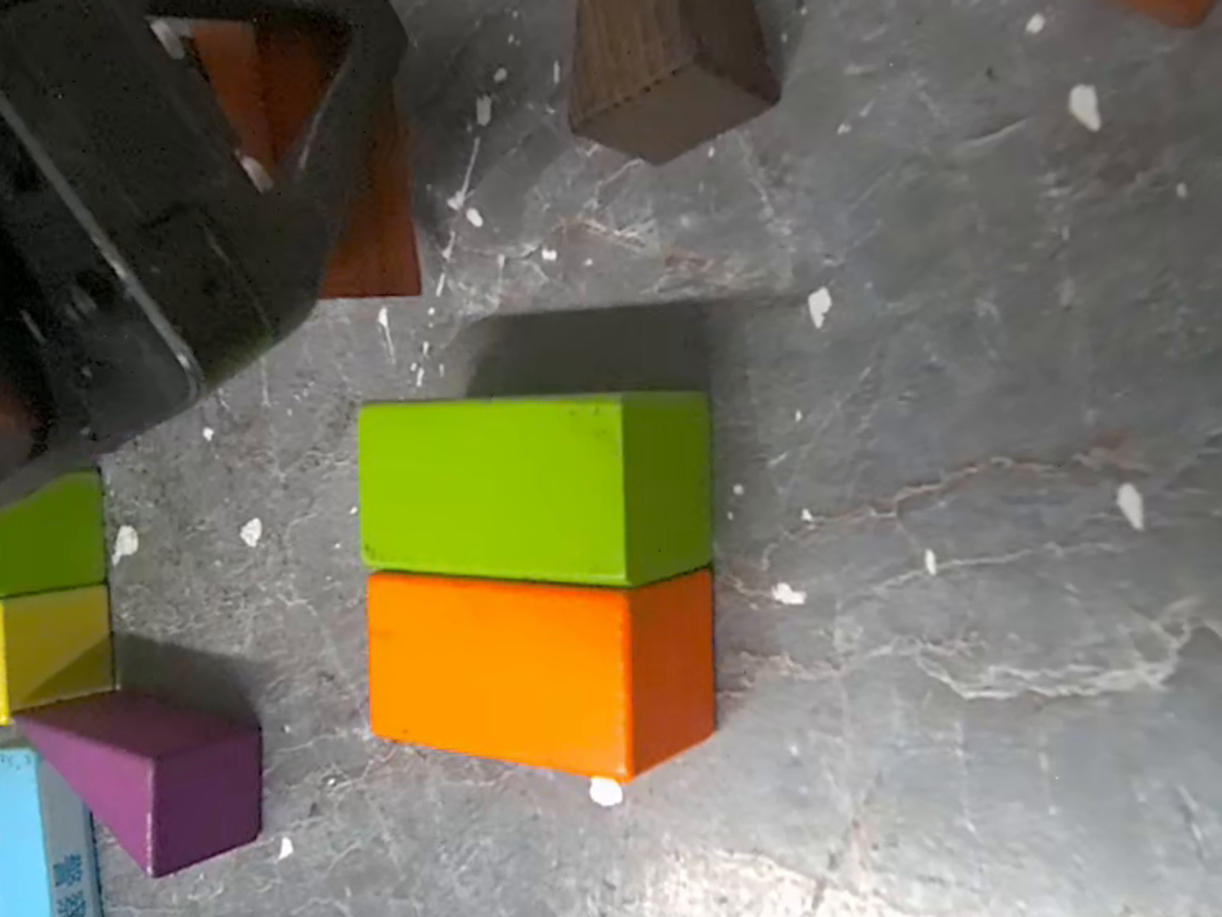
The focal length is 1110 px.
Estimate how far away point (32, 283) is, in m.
0.144
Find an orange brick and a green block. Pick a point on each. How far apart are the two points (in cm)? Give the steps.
Orange brick: at (544, 676), depth ≈ 18.7 cm
Green block: at (544, 490), depth ≈ 18.6 cm
Gap in the image plane ≈ 2.9 cm
Depth gap = 18.7 − 18.6 = 0.1 cm
Distance = √(gap in the image plane² + depth gap²) = √(2.9² + 0.1²) = 2.9 cm
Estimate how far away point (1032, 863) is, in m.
0.176
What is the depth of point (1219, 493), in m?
0.160
